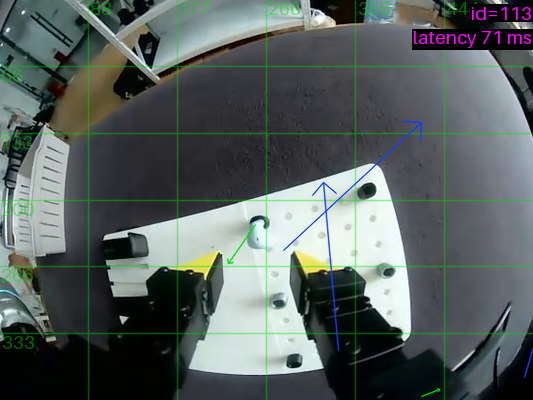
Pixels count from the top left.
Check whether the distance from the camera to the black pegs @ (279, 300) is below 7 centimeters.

No

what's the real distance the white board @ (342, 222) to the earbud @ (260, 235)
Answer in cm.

6.4

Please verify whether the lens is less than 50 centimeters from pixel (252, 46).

Yes

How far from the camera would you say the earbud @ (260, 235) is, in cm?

11.9

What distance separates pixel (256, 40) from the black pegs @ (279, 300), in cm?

147.9

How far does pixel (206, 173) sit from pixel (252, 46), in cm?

16.1

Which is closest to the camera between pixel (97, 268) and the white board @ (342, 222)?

white board @ (342, 222)

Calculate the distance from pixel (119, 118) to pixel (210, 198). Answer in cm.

20.5

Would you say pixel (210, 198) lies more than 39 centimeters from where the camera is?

No

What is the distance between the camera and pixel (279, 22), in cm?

88.9

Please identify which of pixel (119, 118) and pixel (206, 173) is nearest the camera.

pixel (206, 173)

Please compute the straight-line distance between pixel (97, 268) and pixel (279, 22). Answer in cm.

139.3

